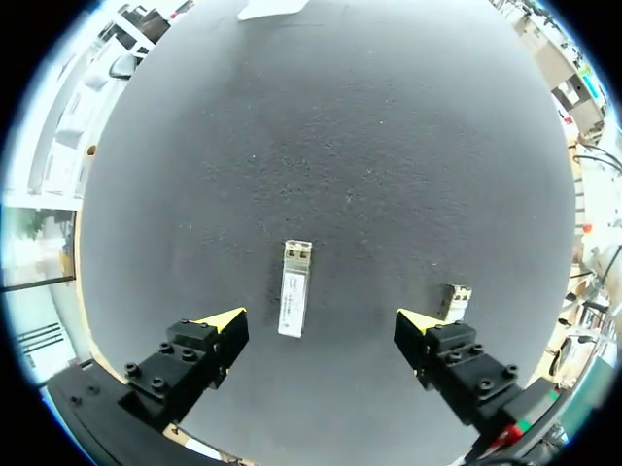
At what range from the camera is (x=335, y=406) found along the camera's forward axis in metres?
0.110

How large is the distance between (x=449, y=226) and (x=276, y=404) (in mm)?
174

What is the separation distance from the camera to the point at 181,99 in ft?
0.406

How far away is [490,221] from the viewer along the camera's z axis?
0.104 meters

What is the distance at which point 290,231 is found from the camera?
114 millimetres

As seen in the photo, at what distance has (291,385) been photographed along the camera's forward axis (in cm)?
11.3

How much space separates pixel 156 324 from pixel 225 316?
4.35 inches

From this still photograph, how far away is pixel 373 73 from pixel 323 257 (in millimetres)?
137

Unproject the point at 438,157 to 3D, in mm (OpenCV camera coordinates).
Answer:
(75, -51, 107)

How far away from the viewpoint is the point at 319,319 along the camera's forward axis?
0.368 feet

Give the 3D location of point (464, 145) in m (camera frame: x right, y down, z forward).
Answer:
(0.099, -0.064, 0.105)

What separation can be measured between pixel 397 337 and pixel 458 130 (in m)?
0.141

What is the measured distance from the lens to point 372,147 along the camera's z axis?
0.111 meters

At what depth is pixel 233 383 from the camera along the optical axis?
116 millimetres

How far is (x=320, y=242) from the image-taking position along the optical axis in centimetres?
11.3

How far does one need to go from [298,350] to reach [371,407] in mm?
75

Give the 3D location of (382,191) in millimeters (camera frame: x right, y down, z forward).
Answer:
(35, -26, 110)
